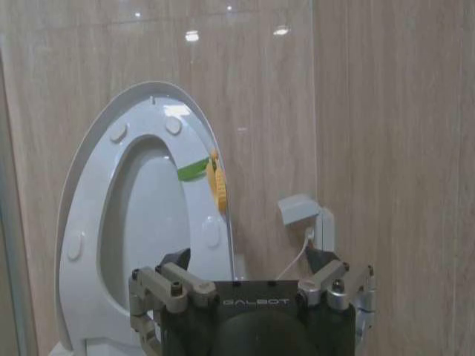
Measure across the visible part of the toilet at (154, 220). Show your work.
Real span ~ 36.5 cm
Edge pixels: (58, 215), (230, 225)
Span in the image = sqrt((230 - 58)**2 + (225 - 215)**2) = 172 px
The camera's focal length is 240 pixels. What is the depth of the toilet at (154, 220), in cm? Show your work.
Distance from the camera = focal length * real span / span in the image = 240 * 36.5 / 172 = 50.9 cm
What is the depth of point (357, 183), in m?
0.531
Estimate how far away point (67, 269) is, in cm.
48.8
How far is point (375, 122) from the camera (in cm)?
45.3
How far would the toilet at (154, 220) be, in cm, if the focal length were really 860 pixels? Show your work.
Distance from the camera = focal length * real span / span in the image = 860 * 36.5 / 172 = 182.5 cm
